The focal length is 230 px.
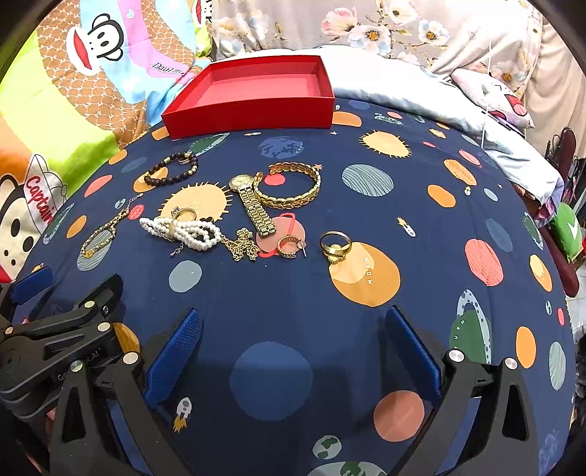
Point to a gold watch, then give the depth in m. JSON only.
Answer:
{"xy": [253, 203], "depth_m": 0.176}

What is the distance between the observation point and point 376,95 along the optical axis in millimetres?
358

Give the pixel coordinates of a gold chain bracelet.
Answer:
[102, 232]

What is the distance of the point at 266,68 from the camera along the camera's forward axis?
37.0 centimetres

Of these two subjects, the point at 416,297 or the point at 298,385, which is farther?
the point at 416,297

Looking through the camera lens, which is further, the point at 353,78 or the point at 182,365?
the point at 353,78

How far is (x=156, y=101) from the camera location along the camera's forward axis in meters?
0.35

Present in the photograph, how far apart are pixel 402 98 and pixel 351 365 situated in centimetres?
48.2

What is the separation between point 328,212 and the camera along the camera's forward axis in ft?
0.57

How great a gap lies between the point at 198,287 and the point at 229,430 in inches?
3.45

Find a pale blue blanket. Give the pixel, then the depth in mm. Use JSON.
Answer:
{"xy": [439, 102], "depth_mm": 390}

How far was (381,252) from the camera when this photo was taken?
0.15 metres

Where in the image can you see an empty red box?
(253,98)

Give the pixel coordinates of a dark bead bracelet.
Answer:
(170, 170)

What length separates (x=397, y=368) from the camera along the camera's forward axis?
101mm

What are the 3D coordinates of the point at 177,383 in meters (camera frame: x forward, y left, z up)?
(0.095, 0.063, -0.074)

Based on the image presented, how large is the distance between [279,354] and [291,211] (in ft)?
0.35

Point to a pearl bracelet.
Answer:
[182, 230]

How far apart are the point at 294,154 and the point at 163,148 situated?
194mm

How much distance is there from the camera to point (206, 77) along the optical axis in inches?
13.70

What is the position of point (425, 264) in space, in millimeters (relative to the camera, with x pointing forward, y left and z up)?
(142, -93, -13)

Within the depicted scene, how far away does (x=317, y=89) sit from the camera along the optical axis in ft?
1.13

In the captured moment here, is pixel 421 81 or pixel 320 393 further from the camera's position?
pixel 421 81
